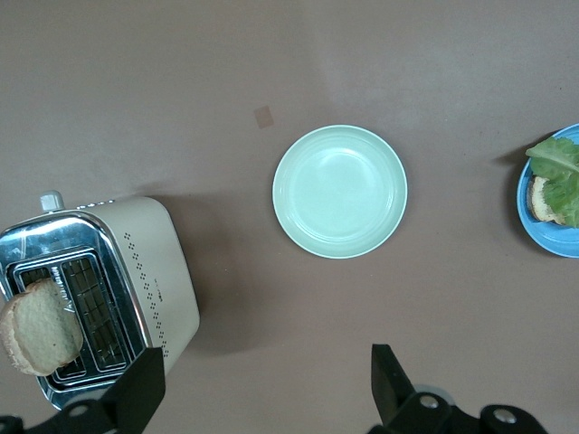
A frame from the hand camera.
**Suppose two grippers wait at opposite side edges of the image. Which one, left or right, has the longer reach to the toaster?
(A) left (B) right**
B

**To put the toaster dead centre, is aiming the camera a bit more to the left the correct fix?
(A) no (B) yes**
B

